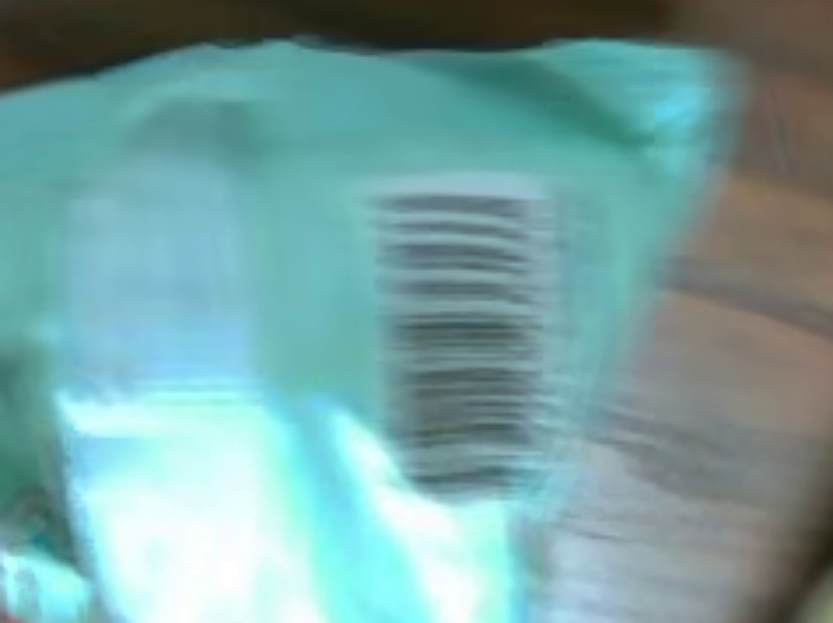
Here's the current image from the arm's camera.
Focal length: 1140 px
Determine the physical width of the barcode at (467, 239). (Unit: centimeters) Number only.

1.3

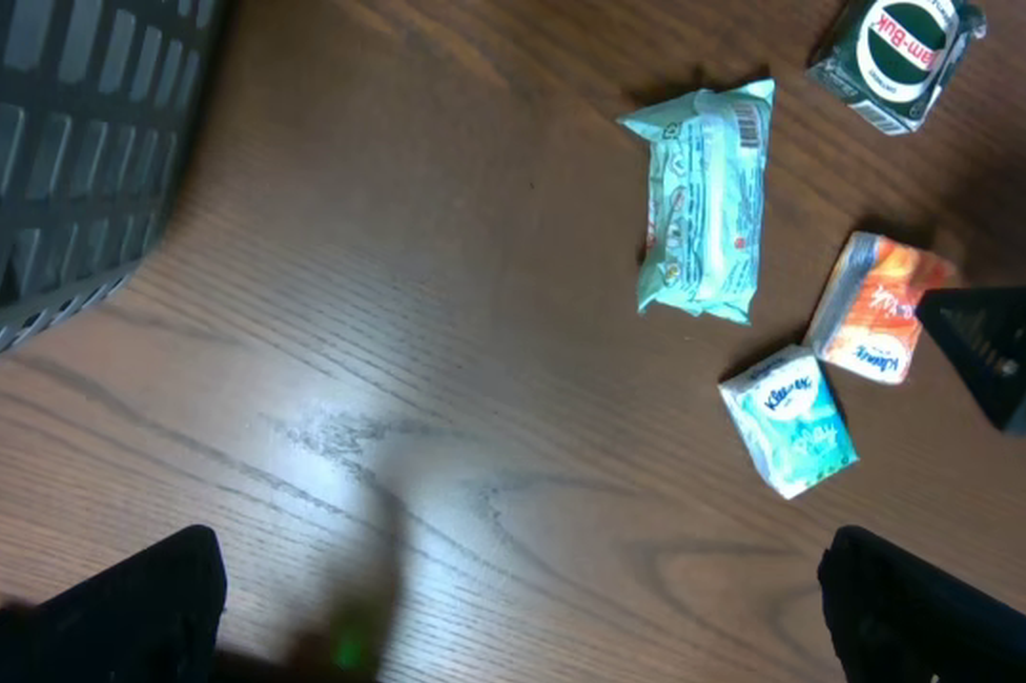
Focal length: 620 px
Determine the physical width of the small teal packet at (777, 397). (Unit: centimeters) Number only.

5.3

